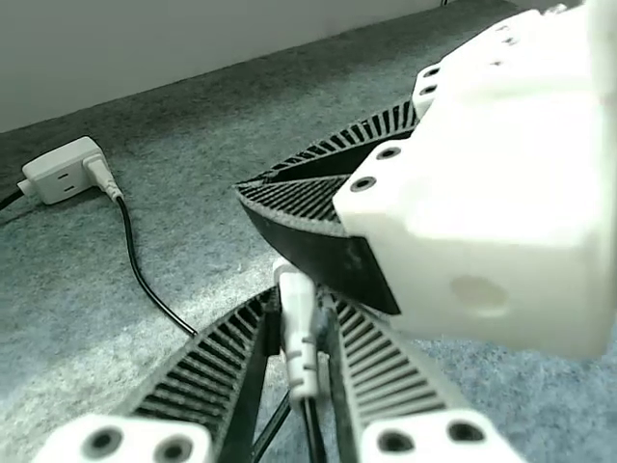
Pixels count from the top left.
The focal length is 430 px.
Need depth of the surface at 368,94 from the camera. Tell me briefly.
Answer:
Around 46.2 centimeters.
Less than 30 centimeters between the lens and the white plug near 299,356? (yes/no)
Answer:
Yes.
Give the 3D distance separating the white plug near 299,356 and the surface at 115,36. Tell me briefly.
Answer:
About 39.7 centimeters.
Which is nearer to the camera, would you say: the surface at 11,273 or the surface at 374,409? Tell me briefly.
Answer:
Looks like the surface at 374,409.
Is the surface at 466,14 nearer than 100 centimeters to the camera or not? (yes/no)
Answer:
Yes.
